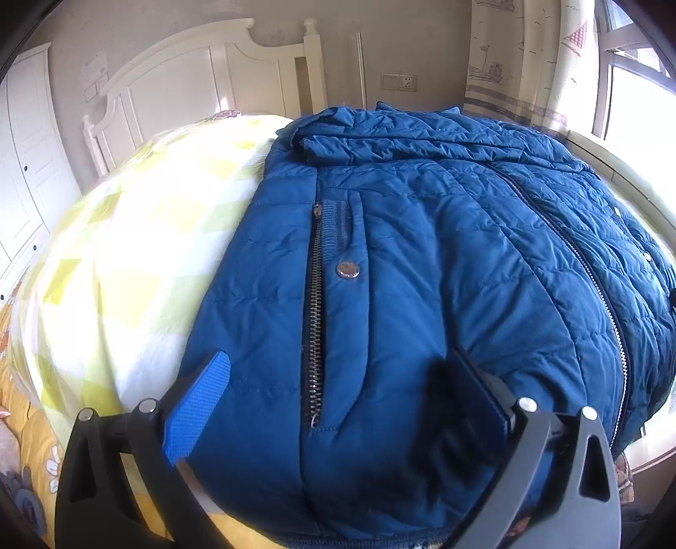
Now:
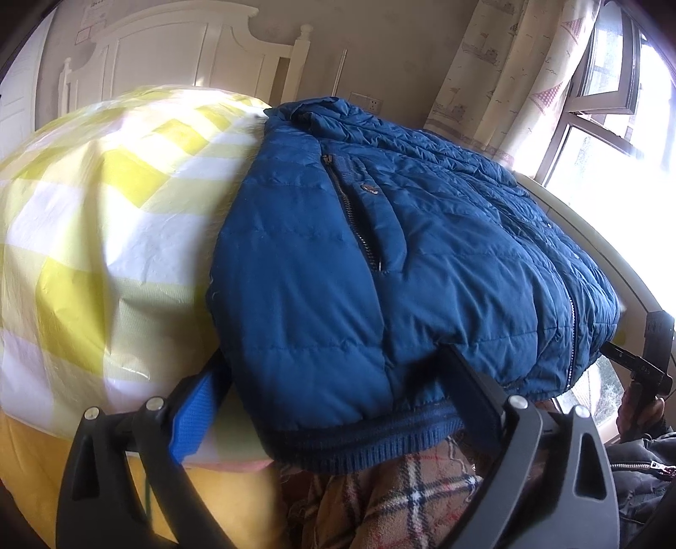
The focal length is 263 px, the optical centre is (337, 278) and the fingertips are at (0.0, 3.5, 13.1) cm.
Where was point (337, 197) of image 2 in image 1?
[303, 295]
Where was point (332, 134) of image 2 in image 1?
[333, 161]
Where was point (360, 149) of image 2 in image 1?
[363, 177]
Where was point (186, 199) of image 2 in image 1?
[171, 312]
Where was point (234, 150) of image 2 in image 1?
[229, 214]
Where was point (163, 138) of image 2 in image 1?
[158, 222]
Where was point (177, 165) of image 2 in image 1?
[170, 255]
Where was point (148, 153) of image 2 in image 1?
[142, 252]
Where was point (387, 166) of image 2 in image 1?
[397, 194]
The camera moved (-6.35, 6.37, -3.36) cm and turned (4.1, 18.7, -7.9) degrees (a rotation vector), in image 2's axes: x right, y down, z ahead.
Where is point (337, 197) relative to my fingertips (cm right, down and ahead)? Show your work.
Match in image 1: (303, 295)
Lens distortion: small
Corrected for the turn = (303, 295) rotated by (-4.1, -18.7, 7.9) degrees = (204, 305)
Shift in x = 204 - 337 = -133 px
Pixels from centre = 204 - 337 = -133 px
Depth = (focal length * move right - pixels from centre * move ahead) / shift = (263 * (-6.35) - (-133) * (-3.36)) / (-133) = (-1670.05 - 446.88) / (-133) = -2116.93 / (-133) = 15.9 cm
Right of the camera: about 0.0 cm
Down from the camera: about -5.1 cm
From the fingertips = (right, down, depth) - fingertips = (0.0, -5.1, 15.9) - (0.0, 3.5, 13.1) = (0.0, -8.6, 2.8) cm
Between the fingers? no
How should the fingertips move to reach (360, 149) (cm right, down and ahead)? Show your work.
Match in image 1: (363, 177)
Lens distortion: small
Corrected for the turn = (363, 177) rotated by (-4.1, -18.7, 7.9) degrees = (289, 196)
Shift in x = 289 - 360 = -71 px
Pixels from centre = 289 - 337 = -48 px
Depth = (focal length * move right - pixels from centre * move ahead) / shift = (263 * (-6.35) - (-48) * (-3.36)) / (-71) = (-1670.05 - 161.28) / (-71) = -1831.33 / (-71) = 25.8 cm
Right of the camera: about 2.4 cm
Down from the camera: about -13.8 cm
From the fingertips = (right, down, depth) - fingertips = (2.4, -13.8, 25.8) - (0.0, 3.5, 13.1) = (2.4, -17.3, 12.7) cm
Between the fingers? no
